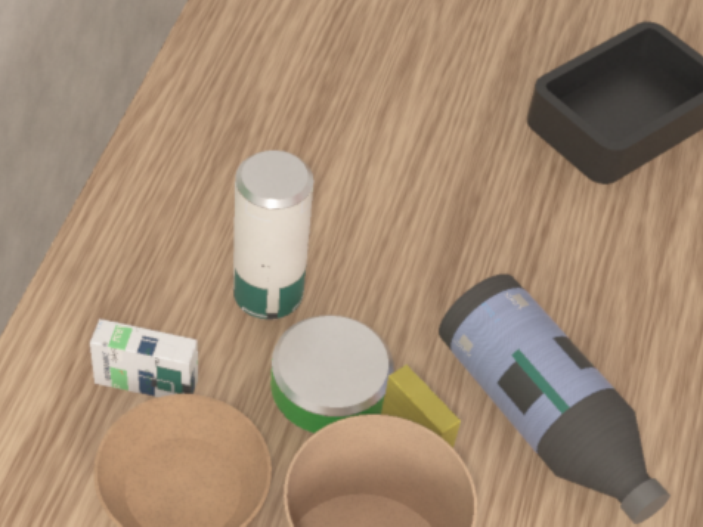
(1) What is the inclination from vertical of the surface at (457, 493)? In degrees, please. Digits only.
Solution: 0
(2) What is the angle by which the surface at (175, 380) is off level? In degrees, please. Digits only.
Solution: 90
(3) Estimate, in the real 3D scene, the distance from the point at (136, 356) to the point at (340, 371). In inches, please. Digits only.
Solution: 6
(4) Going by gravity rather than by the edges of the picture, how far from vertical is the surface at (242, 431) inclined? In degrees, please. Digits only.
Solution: 32
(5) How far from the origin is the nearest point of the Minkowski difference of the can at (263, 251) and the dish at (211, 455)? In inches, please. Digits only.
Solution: 4
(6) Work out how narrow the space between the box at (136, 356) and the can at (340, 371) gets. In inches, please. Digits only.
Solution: 2
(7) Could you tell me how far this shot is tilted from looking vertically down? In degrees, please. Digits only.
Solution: 39
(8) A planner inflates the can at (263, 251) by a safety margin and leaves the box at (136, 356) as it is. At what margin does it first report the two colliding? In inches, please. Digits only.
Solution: 3
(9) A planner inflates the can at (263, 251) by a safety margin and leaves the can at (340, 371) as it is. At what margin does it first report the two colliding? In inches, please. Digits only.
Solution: 1
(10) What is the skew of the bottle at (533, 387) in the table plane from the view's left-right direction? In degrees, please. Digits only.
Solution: 56
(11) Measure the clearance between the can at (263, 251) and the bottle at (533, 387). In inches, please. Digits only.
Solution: 4
